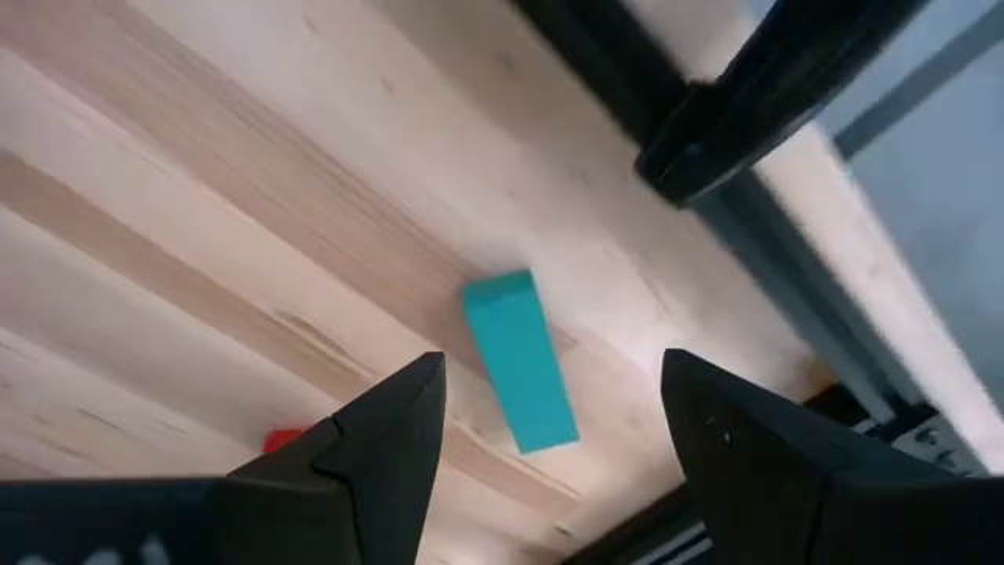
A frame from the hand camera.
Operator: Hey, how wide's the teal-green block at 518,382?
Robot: 1.0 in
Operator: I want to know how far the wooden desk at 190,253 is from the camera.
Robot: 6.2 in
